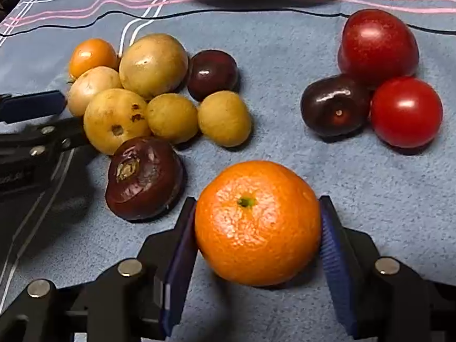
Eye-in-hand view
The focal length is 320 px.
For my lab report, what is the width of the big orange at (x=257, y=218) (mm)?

Probably around 42 millimeters.

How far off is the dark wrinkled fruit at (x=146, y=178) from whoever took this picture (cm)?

The camera is 13.8 centimeters from the dark wrinkled fruit at (x=146, y=178).

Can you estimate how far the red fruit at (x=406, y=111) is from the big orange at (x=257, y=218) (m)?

Around 0.074 meters.

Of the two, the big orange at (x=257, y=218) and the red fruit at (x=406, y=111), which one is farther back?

It would be the red fruit.

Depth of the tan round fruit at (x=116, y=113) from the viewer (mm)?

Estimated at 156 millimeters.

